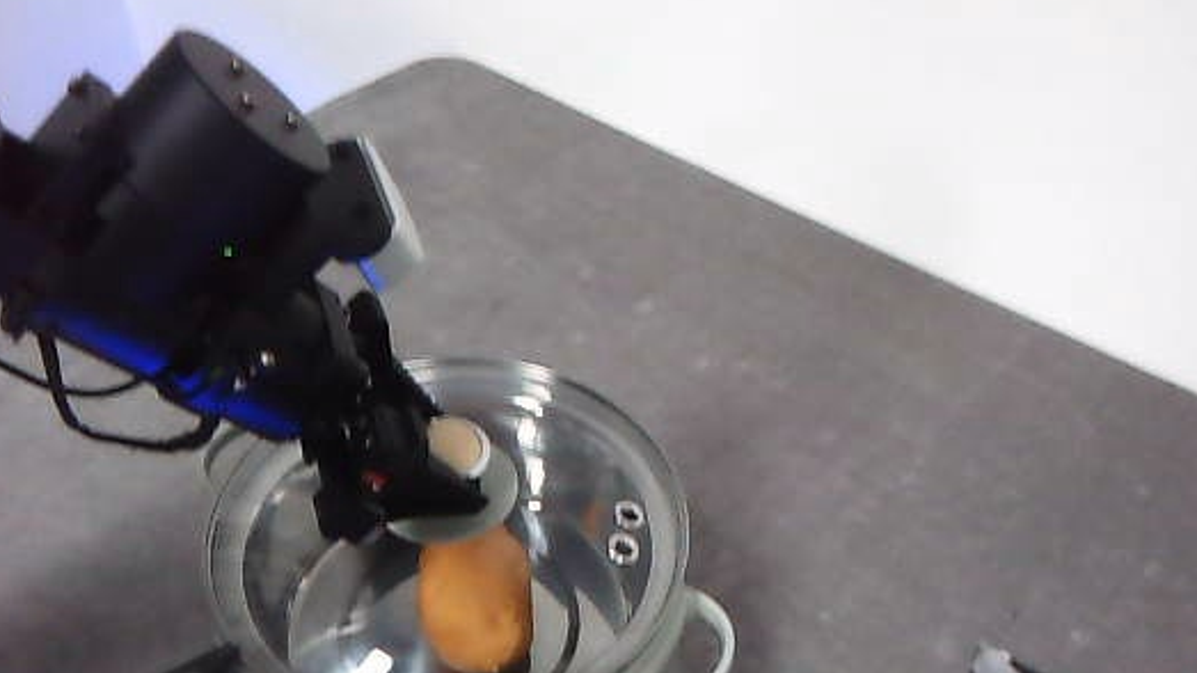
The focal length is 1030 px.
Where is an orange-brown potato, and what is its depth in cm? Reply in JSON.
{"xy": [474, 603], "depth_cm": 53.1}
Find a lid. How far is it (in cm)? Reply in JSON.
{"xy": [316, 612], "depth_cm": 58.9}
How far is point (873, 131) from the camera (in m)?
0.866
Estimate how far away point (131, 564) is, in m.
0.657
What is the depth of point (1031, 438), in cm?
76.8
